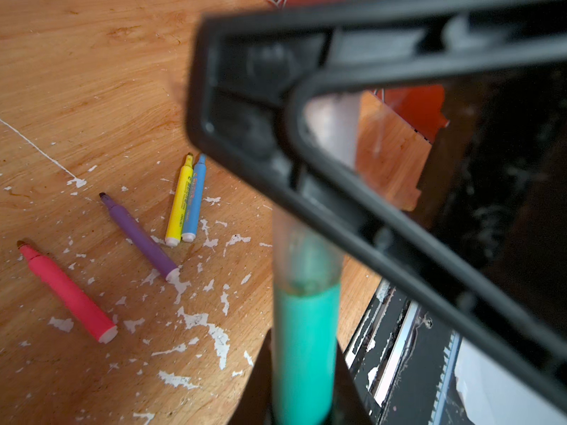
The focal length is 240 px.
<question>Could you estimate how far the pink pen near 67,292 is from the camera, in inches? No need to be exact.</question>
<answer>~9 in</answer>
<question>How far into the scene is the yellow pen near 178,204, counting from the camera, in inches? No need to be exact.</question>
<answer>~11 in</answer>
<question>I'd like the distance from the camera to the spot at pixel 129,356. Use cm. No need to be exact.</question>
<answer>~23 cm</answer>
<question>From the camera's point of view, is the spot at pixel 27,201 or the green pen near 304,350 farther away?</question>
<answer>the spot at pixel 27,201</answer>
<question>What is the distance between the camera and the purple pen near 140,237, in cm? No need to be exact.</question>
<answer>~26 cm</answer>
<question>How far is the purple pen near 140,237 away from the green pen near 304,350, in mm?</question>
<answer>~260 mm</answer>
